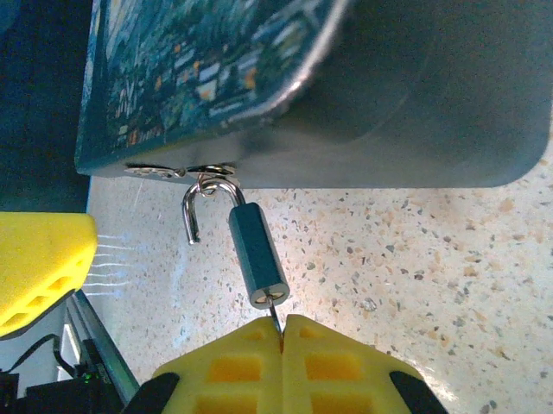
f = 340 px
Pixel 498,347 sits 82 mm from the camera.
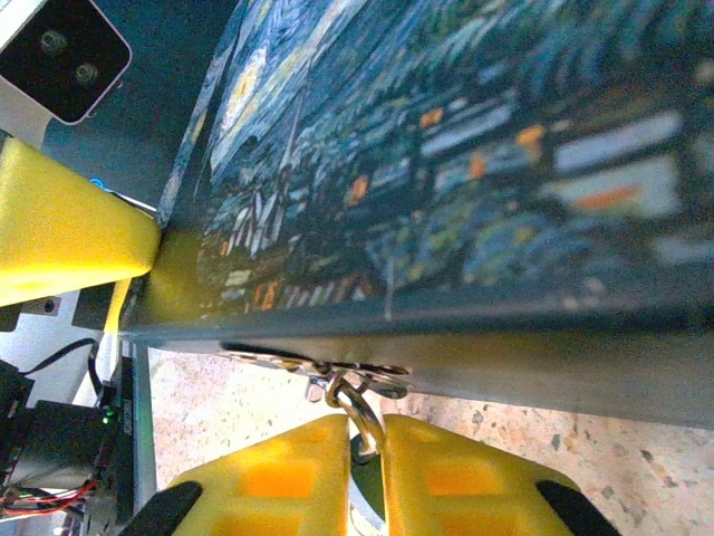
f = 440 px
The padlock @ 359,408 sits 87 mm from the camera.
